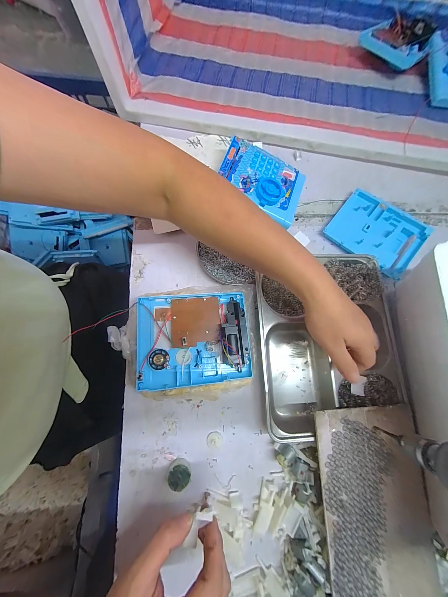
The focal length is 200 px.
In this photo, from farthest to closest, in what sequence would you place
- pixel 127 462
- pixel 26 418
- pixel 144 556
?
pixel 127 462
pixel 26 418
pixel 144 556

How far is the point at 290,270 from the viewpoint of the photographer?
0.228 meters

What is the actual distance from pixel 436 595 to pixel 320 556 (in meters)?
0.159

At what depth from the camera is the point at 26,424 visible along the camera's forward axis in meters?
0.198

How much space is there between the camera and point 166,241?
1.242ft

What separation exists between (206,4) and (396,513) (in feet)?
3.610

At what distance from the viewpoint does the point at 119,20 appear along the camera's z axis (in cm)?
35.4

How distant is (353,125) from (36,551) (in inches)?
56.28

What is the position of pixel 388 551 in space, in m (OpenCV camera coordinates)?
(0.210, 0.323, 0.259)

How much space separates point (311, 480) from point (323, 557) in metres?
0.079

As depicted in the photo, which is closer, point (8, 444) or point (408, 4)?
point (8, 444)

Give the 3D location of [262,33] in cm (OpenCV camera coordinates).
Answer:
(9.6, -65.4, 50.0)

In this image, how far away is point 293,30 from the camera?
1.666 ft

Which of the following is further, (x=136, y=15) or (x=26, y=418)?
(x=136, y=15)

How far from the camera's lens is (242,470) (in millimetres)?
304

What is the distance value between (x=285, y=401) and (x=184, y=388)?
0.166 m

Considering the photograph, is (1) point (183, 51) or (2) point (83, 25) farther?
(1) point (183, 51)

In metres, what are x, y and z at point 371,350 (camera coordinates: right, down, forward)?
(0.172, 0.061, 0.236)

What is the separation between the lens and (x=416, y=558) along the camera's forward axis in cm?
26.5

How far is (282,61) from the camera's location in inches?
18.68

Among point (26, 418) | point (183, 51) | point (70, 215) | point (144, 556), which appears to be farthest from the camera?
point (70, 215)

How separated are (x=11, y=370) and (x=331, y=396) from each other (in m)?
0.414

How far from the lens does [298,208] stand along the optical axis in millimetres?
406
